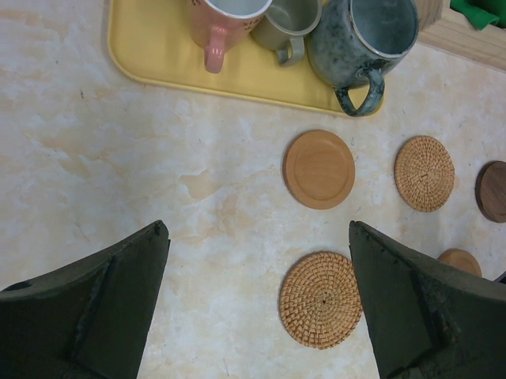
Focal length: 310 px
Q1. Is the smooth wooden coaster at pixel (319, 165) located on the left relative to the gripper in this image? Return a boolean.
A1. False

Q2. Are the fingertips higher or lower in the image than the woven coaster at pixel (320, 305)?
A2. In the image, the fingertips appear higher than the woven coaster at pixel (320, 305).

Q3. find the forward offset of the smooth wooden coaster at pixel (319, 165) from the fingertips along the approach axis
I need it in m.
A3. Around 0.165 metres forward.

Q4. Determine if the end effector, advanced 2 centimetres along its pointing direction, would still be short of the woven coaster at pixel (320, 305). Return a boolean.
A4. True

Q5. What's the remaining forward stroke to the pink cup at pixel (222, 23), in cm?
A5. The pink cup at pixel (222, 23): 17.4 centimetres.

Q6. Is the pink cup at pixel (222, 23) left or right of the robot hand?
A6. I'd say left.

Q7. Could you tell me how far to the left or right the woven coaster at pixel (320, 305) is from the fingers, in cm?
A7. 7.0 centimetres right, approximately.

